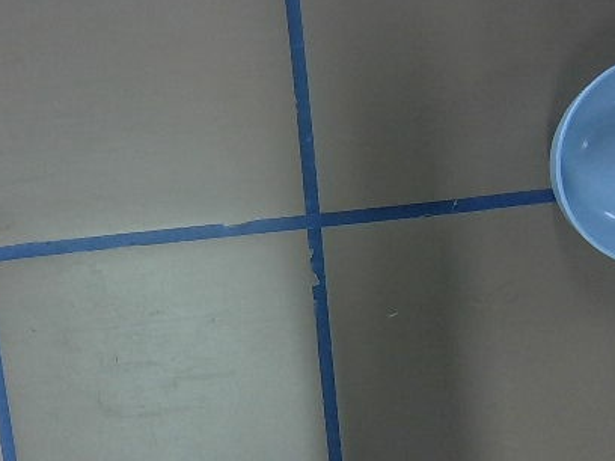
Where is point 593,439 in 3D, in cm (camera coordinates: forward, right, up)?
(52.8, 21.2, -15.5)

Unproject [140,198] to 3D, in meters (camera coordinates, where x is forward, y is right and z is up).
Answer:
(0.491, -0.118, 0.023)

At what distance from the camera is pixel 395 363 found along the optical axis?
51.4cm

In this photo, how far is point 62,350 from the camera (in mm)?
500

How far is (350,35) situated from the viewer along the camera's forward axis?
488 mm

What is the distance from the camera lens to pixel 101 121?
1.588ft

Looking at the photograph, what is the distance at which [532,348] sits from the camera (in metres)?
0.518

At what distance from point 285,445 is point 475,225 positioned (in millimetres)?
213

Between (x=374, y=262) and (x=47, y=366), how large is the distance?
0.250 m

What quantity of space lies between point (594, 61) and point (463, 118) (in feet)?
0.324

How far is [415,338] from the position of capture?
0.513 metres

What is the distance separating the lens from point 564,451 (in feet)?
1.731

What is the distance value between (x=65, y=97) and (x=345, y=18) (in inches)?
7.94

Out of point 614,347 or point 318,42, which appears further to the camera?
point 614,347

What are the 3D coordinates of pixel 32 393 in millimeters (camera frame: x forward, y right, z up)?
(501, -202, -120)

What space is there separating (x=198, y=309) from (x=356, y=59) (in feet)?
0.687

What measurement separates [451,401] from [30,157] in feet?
1.151

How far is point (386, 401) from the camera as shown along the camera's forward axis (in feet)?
1.695

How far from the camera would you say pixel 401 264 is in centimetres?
50.7
